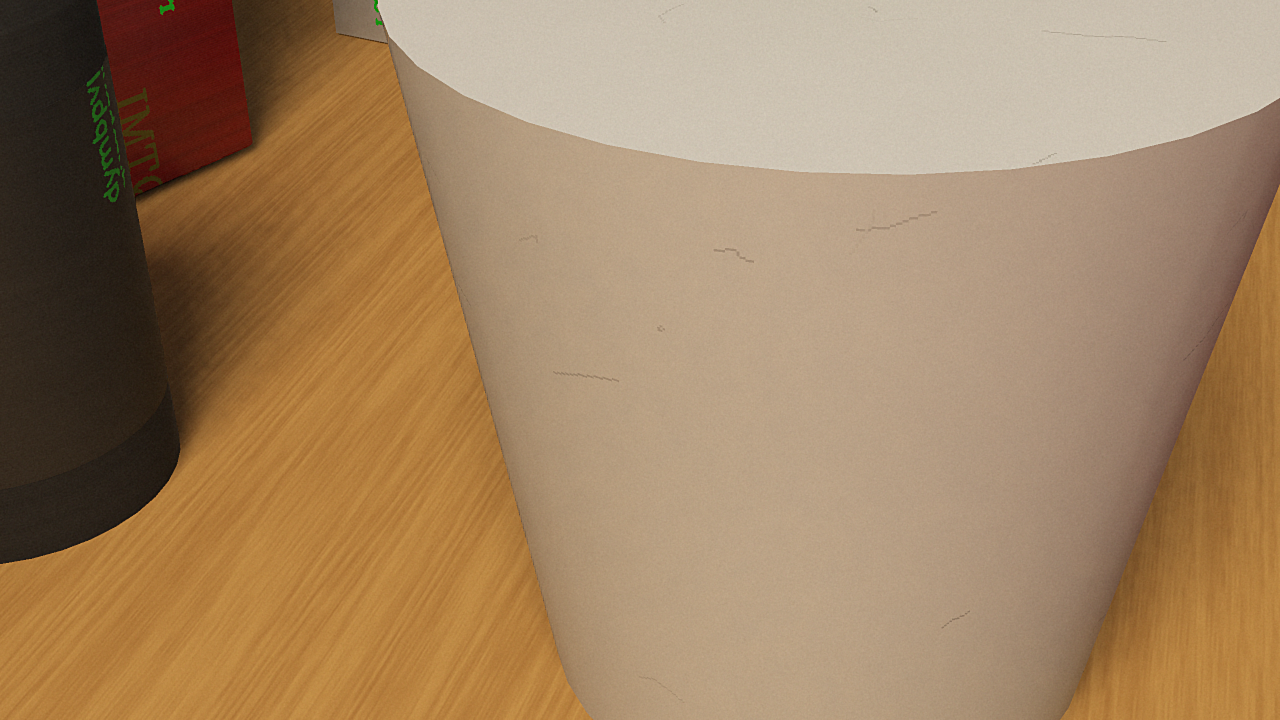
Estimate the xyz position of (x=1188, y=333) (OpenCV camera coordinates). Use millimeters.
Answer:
(64, -3, 203)

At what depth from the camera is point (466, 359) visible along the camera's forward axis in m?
0.34

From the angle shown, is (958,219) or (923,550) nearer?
(958,219)

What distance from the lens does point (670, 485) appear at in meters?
0.21

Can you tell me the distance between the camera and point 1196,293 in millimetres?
197

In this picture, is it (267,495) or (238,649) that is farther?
(267,495)

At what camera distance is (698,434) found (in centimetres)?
19.8

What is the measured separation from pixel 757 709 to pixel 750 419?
2.06 inches

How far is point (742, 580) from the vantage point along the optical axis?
0.697 feet

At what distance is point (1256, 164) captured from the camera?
189 mm

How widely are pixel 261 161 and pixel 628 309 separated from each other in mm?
257

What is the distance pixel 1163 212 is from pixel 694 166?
50 millimetres

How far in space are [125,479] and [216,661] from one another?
4.5 cm

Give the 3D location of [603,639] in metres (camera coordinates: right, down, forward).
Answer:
(-0.005, 0.038, 0.238)

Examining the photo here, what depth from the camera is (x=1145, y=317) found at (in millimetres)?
193

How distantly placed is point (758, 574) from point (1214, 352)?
16.8 centimetres

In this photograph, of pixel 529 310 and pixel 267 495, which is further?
pixel 267 495

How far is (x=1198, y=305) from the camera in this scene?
20.0 centimetres

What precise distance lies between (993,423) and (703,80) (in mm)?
50

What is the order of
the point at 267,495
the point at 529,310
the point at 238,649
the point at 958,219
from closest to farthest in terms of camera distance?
the point at 958,219 < the point at 529,310 < the point at 238,649 < the point at 267,495

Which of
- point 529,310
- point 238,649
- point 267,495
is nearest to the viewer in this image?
point 529,310

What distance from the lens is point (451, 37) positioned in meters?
0.20

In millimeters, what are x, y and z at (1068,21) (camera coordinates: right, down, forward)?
(51, -40, 204)
